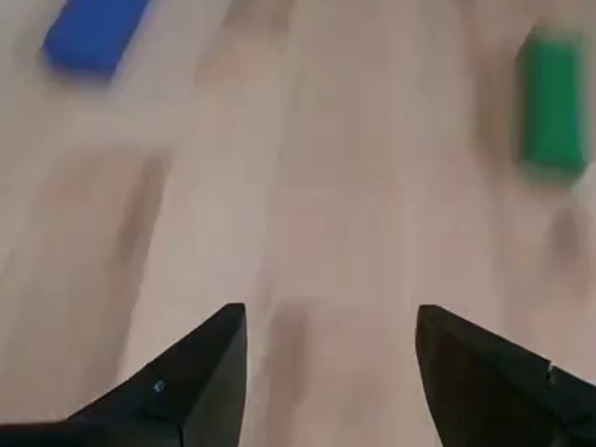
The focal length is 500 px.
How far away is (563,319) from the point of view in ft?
0.56

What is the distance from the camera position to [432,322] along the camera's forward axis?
0.10 metres

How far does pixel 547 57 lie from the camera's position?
0.22 metres

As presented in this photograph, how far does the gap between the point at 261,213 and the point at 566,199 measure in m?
0.12

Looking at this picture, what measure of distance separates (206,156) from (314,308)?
72 millimetres

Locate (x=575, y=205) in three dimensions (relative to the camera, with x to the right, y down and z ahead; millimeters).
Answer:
(109, -7, 195)

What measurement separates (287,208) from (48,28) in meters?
0.13

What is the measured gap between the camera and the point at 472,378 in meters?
0.08

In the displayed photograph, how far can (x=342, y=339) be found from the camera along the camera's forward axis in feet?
0.53

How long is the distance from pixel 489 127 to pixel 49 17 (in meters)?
0.20

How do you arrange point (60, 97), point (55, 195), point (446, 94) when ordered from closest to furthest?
1. point (55, 195)
2. point (60, 97)
3. point (446, 94)

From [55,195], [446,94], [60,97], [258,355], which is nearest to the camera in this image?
[258,355]

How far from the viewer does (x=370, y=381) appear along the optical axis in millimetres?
155

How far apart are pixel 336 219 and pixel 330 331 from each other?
42 mm

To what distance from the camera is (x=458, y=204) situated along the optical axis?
19.1 centimetres

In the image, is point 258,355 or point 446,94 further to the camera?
point 446,94

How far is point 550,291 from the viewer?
0.18 m

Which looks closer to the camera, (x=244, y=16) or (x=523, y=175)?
(x=523, y=175)

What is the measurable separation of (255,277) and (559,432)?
11.8cm

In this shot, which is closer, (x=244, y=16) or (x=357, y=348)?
(x=357, y=348)

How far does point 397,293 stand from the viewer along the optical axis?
0.17 meters

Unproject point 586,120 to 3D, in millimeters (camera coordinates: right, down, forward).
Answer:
(116, -42, 201)

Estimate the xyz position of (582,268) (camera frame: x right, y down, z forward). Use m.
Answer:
(0.105, 0.017, 0.182)
